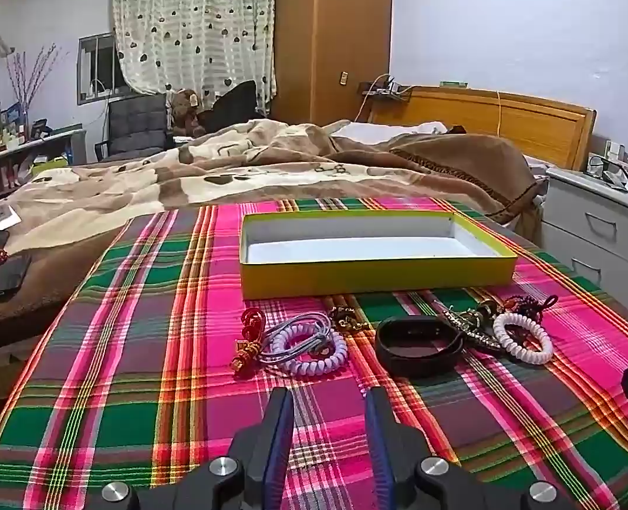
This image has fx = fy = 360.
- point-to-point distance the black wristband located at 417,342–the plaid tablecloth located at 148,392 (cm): 19.5
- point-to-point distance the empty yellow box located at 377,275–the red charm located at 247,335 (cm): 13.3
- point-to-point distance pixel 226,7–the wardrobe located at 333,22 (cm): 100.0
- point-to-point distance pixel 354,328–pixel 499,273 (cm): 18.1
